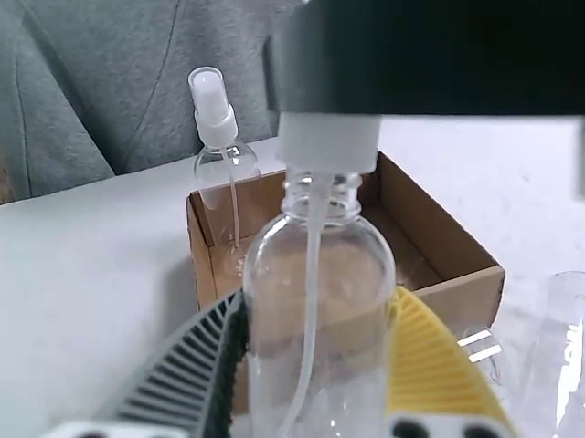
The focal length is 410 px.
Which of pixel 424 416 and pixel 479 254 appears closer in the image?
pixel 424 416

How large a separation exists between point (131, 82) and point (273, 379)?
38.4 cm

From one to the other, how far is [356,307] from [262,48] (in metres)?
0.40

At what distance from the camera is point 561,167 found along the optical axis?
0.35 metres

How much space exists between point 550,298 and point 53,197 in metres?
0.47

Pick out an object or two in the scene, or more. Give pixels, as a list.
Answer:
- clear bottle (321, 301)
- cardboard box (448, 283)

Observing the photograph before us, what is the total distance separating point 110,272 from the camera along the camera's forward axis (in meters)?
0.33

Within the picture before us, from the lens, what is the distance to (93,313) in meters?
0.30

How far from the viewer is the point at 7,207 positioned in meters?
0.45

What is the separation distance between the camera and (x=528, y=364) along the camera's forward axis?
0.741ft

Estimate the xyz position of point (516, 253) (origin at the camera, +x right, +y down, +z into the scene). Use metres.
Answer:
(0.153, 0.020, 0.284)

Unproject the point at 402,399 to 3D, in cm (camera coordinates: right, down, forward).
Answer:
(2.1, 3.4, 8.2)

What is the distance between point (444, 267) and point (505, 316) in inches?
1.94

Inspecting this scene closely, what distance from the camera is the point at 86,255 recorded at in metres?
0.36

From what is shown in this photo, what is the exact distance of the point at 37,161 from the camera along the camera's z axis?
0.42m

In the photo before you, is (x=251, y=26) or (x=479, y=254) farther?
(x=251, y=26)

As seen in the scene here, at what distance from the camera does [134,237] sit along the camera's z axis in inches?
14.50

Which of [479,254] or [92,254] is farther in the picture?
[92,254]
